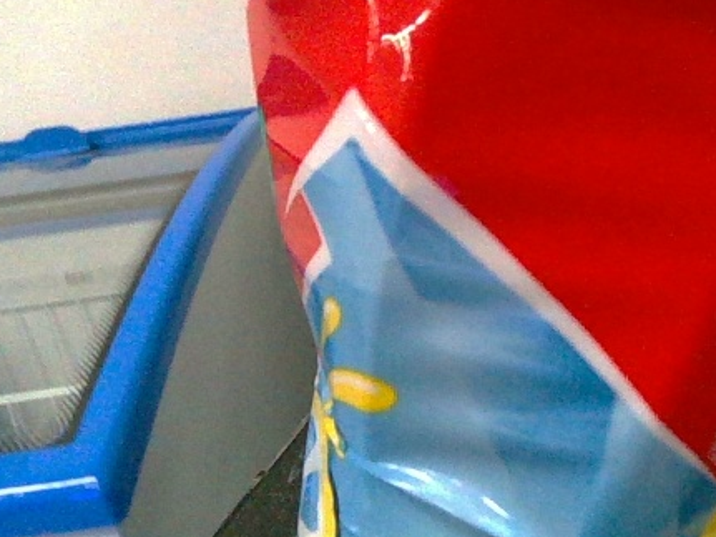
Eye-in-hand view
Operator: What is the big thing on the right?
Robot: A shiny red and blue plastic packet.
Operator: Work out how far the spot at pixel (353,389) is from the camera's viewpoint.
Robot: 2.6 inches
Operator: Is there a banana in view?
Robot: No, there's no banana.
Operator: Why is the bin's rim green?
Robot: It isn't green; the rim is blue.
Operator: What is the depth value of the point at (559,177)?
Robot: 2.2 inches
